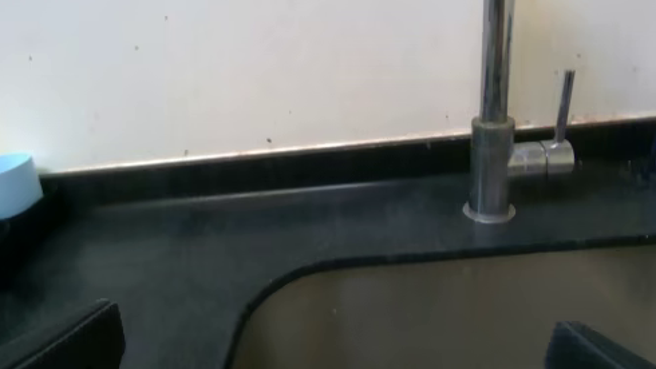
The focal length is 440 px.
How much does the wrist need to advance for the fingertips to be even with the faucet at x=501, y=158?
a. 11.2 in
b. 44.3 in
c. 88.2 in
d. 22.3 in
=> a
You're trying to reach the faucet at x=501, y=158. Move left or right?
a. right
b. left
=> a
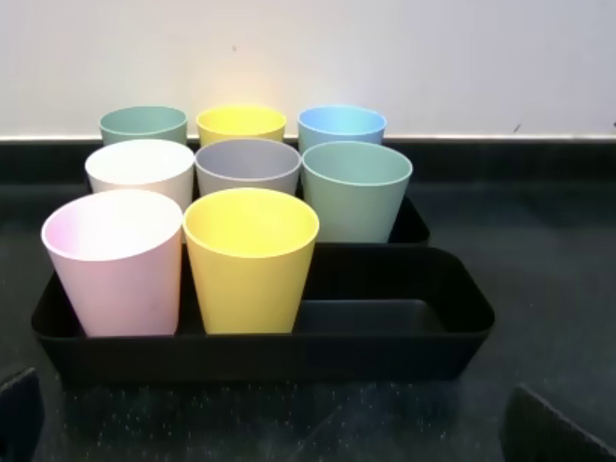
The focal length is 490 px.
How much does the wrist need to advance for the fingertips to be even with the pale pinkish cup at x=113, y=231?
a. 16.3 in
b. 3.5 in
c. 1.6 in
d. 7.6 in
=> d
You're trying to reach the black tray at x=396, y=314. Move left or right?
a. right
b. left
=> a
